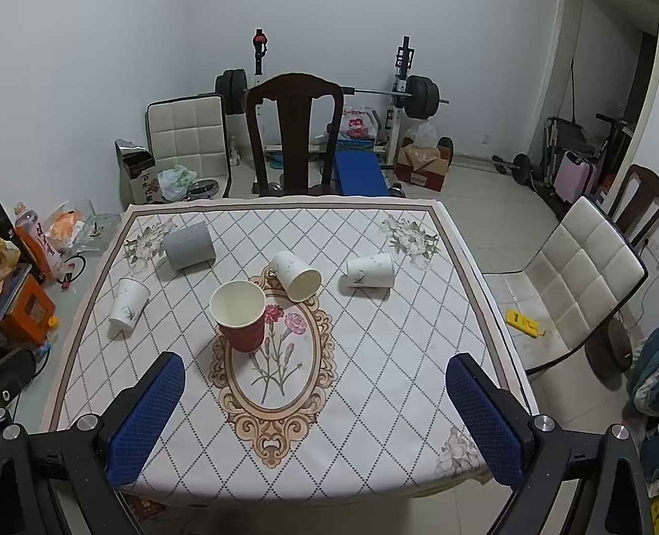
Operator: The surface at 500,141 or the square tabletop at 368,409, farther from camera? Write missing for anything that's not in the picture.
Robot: The surface at 500,141
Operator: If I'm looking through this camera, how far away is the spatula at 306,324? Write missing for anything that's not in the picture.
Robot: missing
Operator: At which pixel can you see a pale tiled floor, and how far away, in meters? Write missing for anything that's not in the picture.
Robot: 486,204, 2.24 metres
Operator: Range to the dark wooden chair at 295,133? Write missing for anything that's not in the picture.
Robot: 1.28 metres
